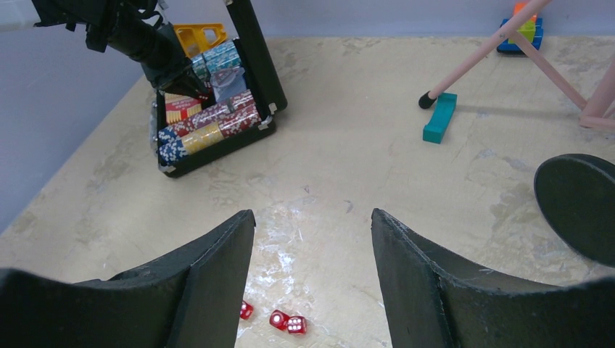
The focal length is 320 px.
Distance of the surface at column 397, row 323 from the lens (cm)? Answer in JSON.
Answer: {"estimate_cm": 10.5}
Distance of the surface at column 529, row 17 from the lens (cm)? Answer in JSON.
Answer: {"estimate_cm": 30.8}
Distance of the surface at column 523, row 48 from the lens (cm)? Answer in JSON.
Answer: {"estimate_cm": 34.6}
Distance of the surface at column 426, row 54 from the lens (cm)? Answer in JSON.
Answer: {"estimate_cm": 54.8}
